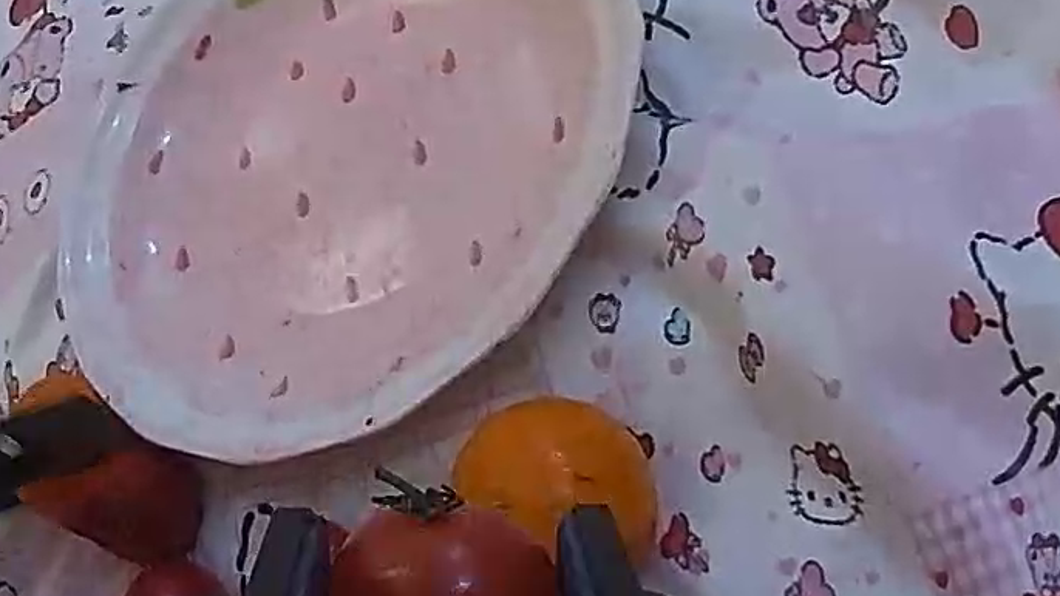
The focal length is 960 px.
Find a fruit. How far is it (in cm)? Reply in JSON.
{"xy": [536, 462], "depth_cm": 18.4}
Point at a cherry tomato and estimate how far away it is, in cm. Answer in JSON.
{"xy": [158, 593], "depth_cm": 22.9}
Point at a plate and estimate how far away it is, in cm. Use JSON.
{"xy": [365, 133], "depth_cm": 28.8}
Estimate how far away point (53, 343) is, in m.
0.315
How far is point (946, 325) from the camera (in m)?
0.159
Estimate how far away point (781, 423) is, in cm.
18.3
